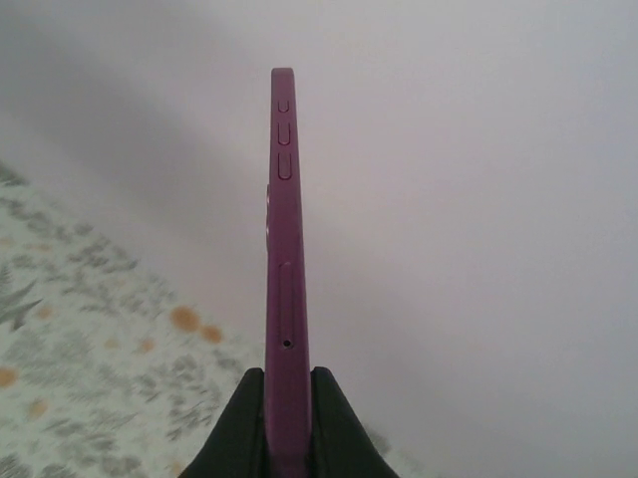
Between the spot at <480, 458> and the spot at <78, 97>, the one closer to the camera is the spot at <78, 97>.
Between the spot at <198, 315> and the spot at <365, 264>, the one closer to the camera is the spot at <365, 264>.
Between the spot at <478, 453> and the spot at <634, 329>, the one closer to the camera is the spot at <634, 329>.
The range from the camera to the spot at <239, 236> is fifty centimetres.
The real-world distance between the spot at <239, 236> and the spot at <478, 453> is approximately forty-two centimetres.
